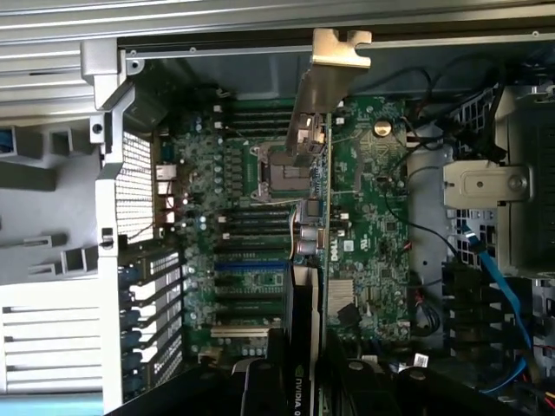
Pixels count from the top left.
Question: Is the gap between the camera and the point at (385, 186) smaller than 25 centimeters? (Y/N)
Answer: N

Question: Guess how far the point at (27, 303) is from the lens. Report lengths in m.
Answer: Approximately 0.463 meters

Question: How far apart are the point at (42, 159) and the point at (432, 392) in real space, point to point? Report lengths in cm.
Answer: Approximately 52.0 centimeters

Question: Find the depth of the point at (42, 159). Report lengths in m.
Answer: Approximately 0.451 meters

